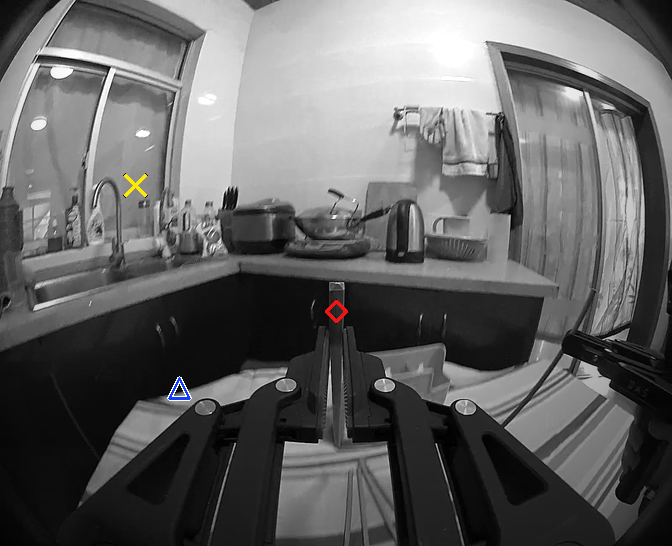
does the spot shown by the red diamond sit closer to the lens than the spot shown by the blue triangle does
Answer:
yes
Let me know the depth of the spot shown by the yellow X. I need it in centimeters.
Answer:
About 106.1 centimetres from the camera.
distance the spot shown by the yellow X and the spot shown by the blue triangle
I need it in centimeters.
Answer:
Close to 112.6 centimetres.
